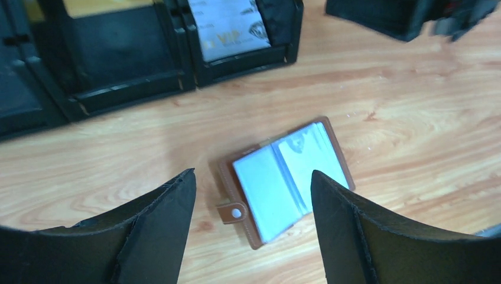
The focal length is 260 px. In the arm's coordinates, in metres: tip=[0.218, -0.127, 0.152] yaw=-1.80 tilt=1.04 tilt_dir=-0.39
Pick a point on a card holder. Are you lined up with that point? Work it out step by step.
Card holder: at (235, 211)
Spot straight below the gripper: (221, 175)
Error right in the picture ≈ 0.011 m
Error up in the picture ≈ -0.034 m
Picture right, in the arm's axes = (cos(yaw), sin(yaw)) = (cos(-1.80), sin(-1.80)) = (-0.227, -0.974)
Picture up, in the arm's axes = (-sin(yaw), cos(yaw)) = (0.974, -0.227)
Move = error right · picture right + error up · picture up = 0.011 · (-0.227, -0.974) + (-0.034) · (0.974, -0.227) = (-0.036, -0.003) m
Target = tip + move = (0.218, -0.127) + (-0.036, -0.003) = (0.182, -0.130) m
Distance to move = √((-0.036)² + (-0.003)²) = 0.036 m
Lined up (within 0.02 m)? 0.036 ≥ 0.02, so no
